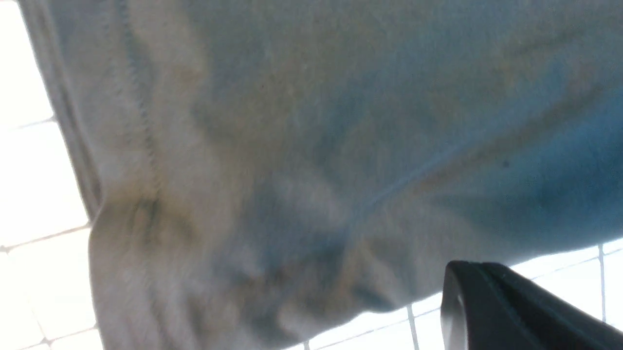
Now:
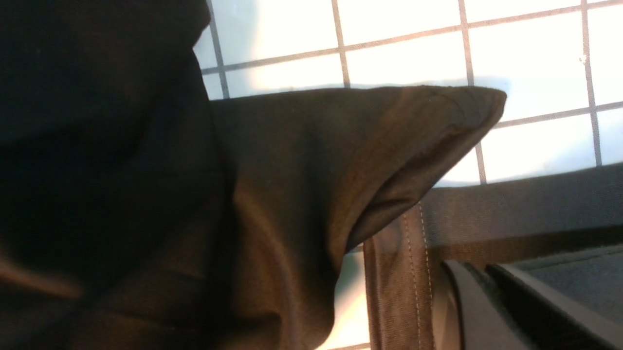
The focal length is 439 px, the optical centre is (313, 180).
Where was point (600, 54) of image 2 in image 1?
out of view
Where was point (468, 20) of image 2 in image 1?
out of view
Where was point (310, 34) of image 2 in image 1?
out of view
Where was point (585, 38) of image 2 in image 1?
out of view
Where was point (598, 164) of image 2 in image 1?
out of view
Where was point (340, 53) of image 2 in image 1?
out of view
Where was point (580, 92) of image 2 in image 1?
out of view
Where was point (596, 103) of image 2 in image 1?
out of view
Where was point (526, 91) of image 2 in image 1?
out of view
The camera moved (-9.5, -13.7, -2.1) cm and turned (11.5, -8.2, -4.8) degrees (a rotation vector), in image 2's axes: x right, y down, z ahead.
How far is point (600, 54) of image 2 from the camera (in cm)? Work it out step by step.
Match in image 1: out of view, so can't triangulate
Depth ≈ 16.3 cm
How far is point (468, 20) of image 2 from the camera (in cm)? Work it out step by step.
Match in image 1: out of view, so can't triangulate
Depth ≈ 16.2 cm
